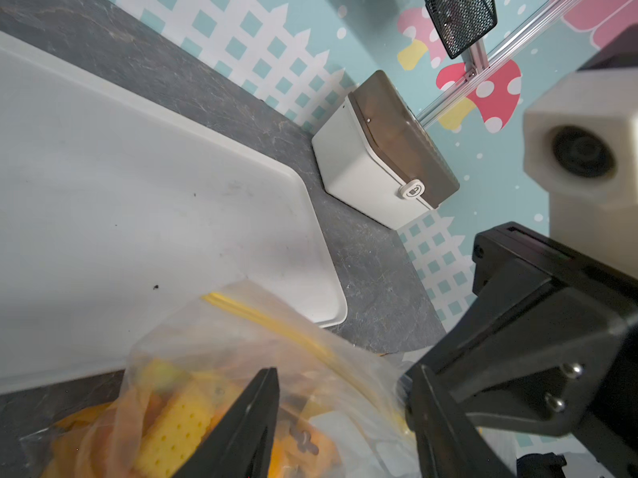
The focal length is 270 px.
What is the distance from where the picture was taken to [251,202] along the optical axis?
1.237ft

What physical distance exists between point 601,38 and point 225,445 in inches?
38.54

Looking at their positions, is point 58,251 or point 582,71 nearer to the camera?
point 582,71

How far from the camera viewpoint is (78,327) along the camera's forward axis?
0.191 m

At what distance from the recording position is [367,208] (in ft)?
2.083

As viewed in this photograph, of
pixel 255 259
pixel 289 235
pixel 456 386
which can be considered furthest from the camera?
pixel 289 235

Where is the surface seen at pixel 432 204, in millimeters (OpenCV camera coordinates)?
(296, -85, 671)

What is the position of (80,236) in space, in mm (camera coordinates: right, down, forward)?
(-177, -2, 216)

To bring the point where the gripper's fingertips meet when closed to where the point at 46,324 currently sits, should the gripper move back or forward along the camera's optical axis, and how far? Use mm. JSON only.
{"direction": "forward", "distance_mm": 85}

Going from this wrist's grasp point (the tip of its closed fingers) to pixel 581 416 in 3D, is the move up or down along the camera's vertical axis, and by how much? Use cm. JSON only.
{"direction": "down", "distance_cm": 2.1}

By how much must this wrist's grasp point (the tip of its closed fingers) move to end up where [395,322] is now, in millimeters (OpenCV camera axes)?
(139, 101, 410)

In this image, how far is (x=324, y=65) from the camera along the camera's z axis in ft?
1.957

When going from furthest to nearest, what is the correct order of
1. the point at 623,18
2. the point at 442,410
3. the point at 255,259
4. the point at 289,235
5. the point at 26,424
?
the point at 623,18 > the point at 289,235 > the point at 255,259 > the point at 26,424 > the point at 442,410

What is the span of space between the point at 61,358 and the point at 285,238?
9.79 inches

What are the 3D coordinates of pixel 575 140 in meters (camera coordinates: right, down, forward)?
(0.076, -0.028, 0.072)

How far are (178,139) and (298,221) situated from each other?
190 millimetres

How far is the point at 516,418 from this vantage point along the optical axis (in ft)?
0.342

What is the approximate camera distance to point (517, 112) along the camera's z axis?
0.659m

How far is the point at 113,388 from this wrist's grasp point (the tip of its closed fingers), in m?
0.173

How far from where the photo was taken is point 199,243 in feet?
0.933

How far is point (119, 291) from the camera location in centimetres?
21.5

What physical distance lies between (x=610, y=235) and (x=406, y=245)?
29.46 inches

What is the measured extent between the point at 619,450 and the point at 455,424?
0.094 m

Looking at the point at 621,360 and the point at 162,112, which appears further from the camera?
the point at 162,112

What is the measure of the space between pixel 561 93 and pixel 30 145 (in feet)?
1.082

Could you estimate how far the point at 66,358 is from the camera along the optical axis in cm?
17.9

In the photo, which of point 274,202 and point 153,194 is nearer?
point 153,194
